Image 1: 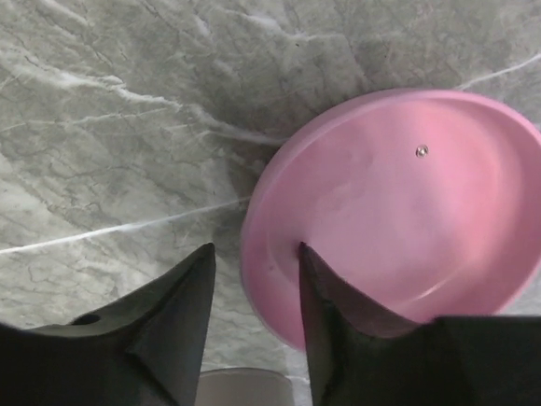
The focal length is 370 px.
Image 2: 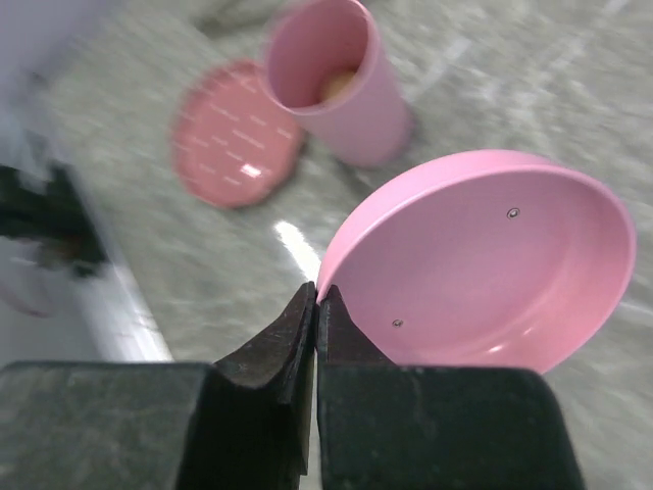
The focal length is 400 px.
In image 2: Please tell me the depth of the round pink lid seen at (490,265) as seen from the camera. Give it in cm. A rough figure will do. 15 cm
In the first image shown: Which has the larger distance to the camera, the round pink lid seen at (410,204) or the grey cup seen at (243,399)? the grey cup
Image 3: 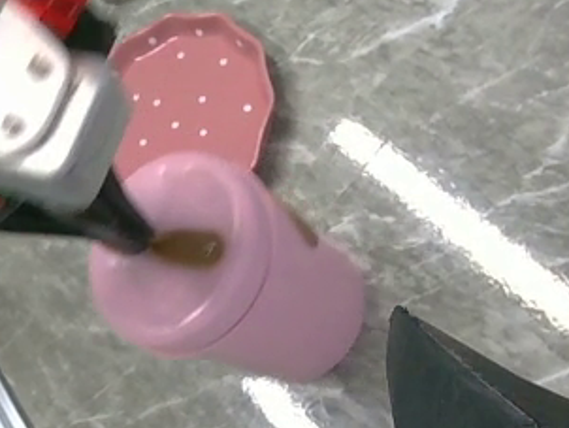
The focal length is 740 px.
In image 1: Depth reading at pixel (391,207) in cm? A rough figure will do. 15 cm
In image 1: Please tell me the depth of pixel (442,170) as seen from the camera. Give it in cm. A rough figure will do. 14 cm
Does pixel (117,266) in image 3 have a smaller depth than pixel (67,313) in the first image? no
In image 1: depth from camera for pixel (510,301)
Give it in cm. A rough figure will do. 14 cm
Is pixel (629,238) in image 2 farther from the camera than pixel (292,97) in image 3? no
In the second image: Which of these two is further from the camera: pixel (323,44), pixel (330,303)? pixel (323,44)
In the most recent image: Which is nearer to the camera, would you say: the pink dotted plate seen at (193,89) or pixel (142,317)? pixel (142,317)
